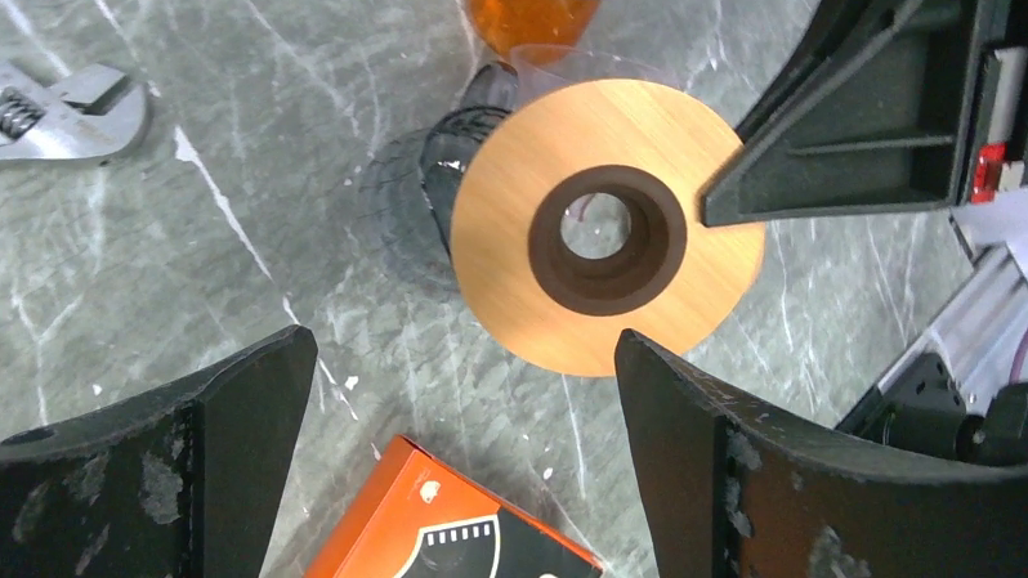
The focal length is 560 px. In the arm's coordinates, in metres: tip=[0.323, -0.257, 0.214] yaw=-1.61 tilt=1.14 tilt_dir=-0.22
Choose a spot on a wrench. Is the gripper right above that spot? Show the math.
Wrench: at (75, 121)
Spot straight below the gripper: (348, 368)
Offset right in the picture ≈ -0.150 m
Offset up in the picture ≈ 0.118 m
Picture right, in the arm's axes = (cos(yaw), sin(yaw)) = (cos(-1.61), sin(-1.61)) = (-0.039, -0.999)
Picture up, in the arm's axes = (-sin(yaw), cos(yaw)) = (0.999, -0.039)
Move = offset right × picture right + offset up × picture up = -0.150 × (-0.039, -0.999) + 0.118 × (0.999, -0.039) = (0.124, 0.145) m
Target = tip + move = (0.323, -0.257) + (0.124, 0.145) = (0.447, -0.112) m
Distance to move = √(0.124² + 0.145²) = 0.191 m
Lined up (within 0.02 m)? 0.191 ≥ 0.02, so no
